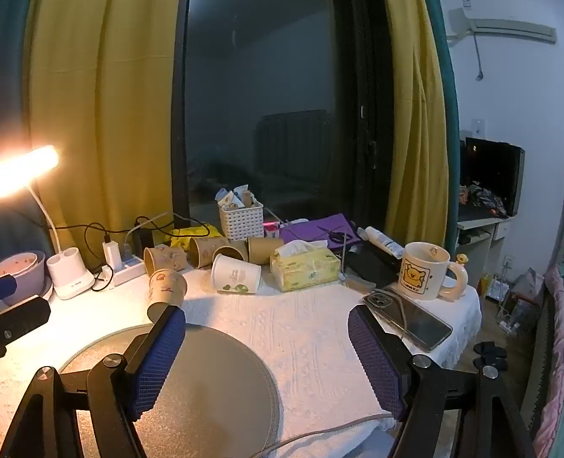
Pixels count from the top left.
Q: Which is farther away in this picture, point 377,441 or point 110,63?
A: point 110,63
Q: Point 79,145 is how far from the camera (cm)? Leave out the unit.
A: 43.3
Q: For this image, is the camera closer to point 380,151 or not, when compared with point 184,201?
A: No.
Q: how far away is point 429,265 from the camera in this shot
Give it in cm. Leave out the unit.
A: 40.9
